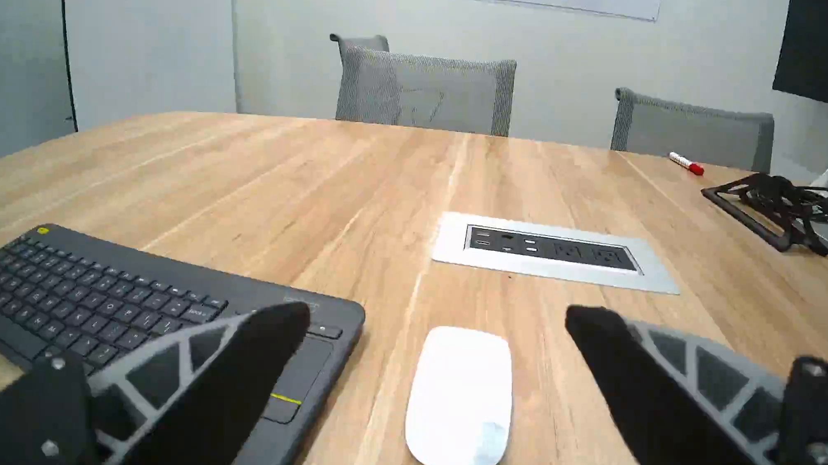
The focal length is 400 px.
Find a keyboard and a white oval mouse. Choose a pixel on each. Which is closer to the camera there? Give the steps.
Keyboard: pixel (54, 292), depth ≈ 25.3 cm
White oval mouse: pixel (458, 417), depth ≈ 22.4 cm
Comparison: 22.4 < 25.3
Closer: white oval mouse
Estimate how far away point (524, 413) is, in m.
0.23
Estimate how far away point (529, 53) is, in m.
2.47
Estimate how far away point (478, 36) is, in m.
2.48
